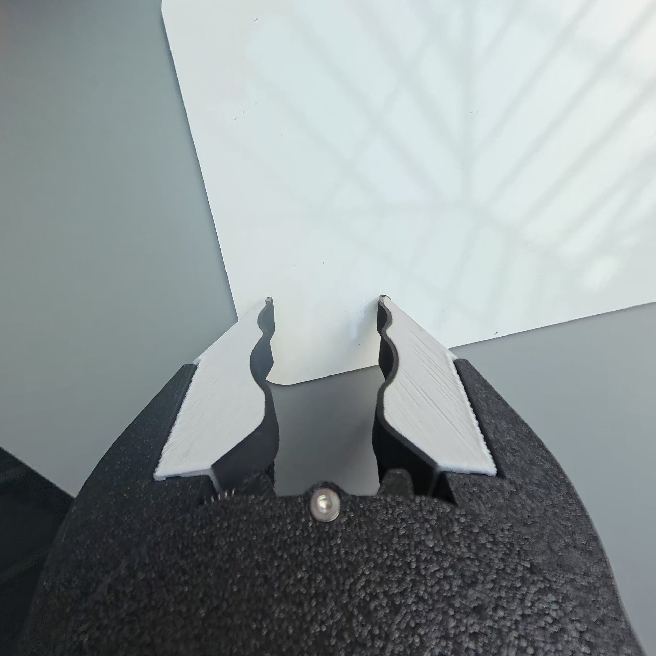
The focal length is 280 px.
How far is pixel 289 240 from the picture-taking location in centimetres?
15.1

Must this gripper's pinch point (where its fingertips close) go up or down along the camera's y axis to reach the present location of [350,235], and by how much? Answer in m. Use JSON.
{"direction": "up", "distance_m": 0.036}

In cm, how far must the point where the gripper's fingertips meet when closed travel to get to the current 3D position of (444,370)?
7.9

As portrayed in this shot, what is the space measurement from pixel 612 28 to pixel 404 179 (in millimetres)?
134

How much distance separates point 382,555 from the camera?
0.04 m

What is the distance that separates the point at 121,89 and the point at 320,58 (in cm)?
11.0

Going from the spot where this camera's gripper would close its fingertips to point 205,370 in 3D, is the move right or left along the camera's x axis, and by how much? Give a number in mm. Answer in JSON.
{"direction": "left", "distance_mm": 39}

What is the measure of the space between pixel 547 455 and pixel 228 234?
0.526 feet

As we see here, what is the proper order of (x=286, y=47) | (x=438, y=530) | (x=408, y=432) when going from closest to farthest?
(x=438, y=530) < (x=408, y=432) < (x=286, y=47)

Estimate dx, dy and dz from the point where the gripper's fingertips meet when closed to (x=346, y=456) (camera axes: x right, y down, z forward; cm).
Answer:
(1.1, 8.9, 0.7)

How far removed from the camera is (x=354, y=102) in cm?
14.8

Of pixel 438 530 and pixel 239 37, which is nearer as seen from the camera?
pixel 438 530

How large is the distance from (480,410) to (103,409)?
0.19 meters

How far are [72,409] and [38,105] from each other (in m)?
0.17

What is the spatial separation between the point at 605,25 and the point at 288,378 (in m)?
0.25

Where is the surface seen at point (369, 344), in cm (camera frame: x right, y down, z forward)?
(2.3, 0.9, 15.4)

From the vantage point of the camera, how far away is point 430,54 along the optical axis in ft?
0.48

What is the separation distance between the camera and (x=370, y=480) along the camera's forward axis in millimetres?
160

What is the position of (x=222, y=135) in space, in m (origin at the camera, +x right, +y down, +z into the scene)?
(-0.057, -0.105, 0.150)

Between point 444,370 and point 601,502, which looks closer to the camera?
point 444,370

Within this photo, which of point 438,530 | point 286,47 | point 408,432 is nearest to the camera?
point 438,530

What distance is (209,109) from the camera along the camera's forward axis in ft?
0.49

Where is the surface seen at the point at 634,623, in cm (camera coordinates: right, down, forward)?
(18.0, 17.3, 16.1)

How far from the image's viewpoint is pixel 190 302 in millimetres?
156

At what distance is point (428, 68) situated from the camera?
5.79 inches

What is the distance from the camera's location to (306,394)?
15.8 cm
